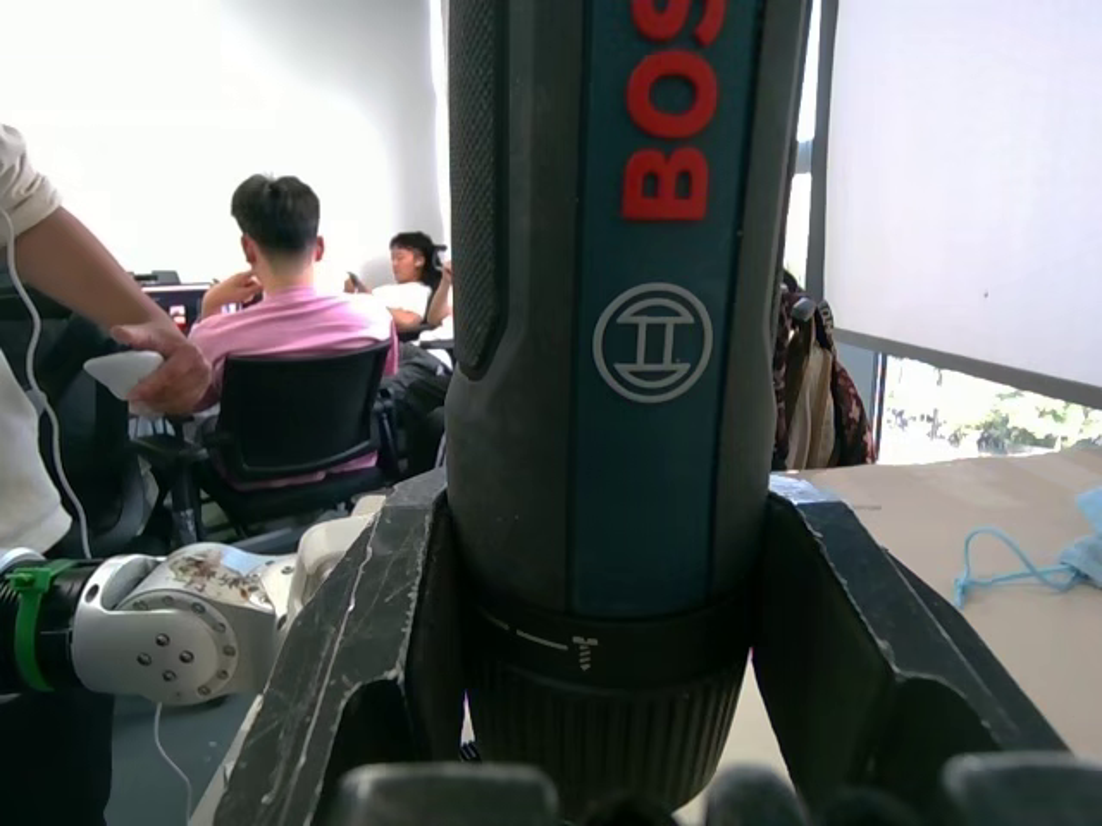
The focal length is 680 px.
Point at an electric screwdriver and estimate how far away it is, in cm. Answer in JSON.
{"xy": [625, 129], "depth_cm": 5.9}
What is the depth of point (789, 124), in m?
0.063
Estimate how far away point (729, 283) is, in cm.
6.3
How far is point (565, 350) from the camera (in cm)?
6.4
